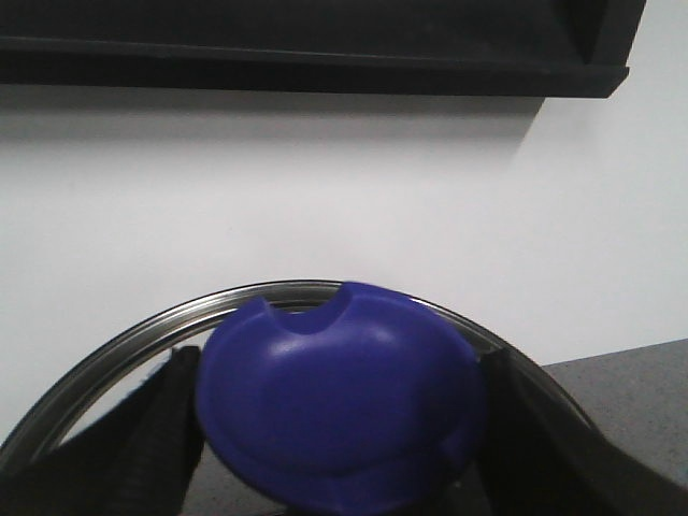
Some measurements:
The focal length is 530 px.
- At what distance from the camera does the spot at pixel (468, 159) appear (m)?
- ~0.454 metres
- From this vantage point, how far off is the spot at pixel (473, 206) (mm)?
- ~474 millimetres
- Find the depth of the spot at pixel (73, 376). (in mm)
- ~177 millimetres
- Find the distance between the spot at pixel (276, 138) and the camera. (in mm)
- ~386 millimetres
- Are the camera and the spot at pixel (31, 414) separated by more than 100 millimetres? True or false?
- True
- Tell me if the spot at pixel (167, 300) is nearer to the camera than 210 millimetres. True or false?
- False
